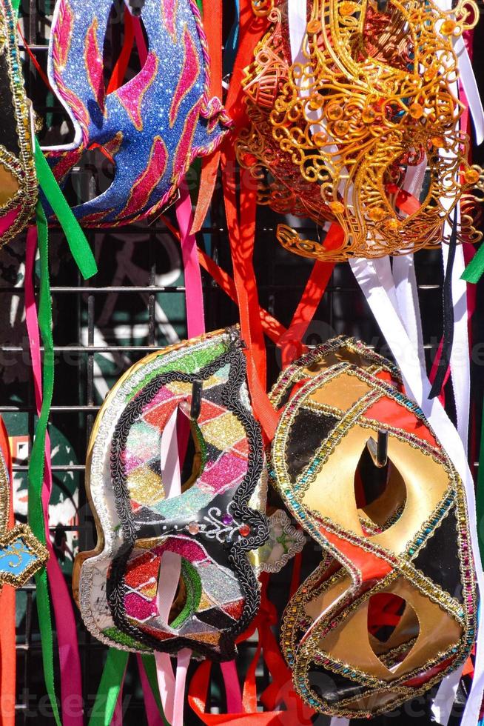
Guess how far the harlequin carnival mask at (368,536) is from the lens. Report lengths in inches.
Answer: 28.7in
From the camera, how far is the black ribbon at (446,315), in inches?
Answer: 29.9in
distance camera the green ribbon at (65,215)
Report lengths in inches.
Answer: 28.0in
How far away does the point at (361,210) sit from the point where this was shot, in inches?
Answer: 28.7in
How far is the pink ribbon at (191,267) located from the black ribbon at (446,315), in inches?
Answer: 5.3in
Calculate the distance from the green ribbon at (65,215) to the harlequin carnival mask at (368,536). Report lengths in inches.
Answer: 8.6in
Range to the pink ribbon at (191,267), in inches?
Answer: 30.2in
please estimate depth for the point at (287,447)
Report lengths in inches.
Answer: 29.1in
